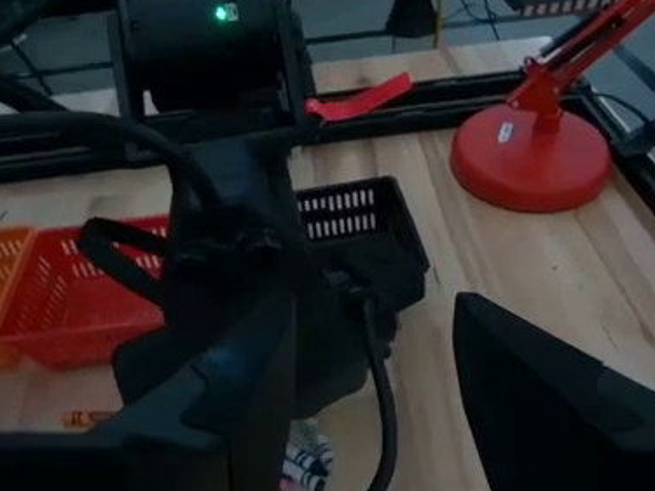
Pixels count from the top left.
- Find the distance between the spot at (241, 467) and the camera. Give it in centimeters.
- Looks like 6.7 centimeters.
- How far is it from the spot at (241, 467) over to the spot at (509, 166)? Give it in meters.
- 0.500 meters or so.
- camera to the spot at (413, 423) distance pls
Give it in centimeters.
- About 38.2 centimeters from the camera.
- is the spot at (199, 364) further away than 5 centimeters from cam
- Yep
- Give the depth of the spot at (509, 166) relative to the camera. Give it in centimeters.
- Close to 52.4 centimeters.
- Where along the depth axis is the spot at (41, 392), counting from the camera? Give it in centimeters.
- 42.1 centimeters, roughly.
